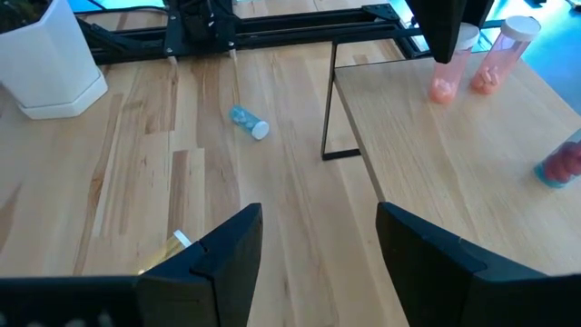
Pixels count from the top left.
<question>How far should the jaws open to grab the pink bottle @ [521, 27]? (in mm)</question>
<answer>approximately 22 mm</answer>
<question>Need depth of the pink bottle @ [521, 27] from the camera. (in mm)</question>
<answer>approximately 225 mm</answer>
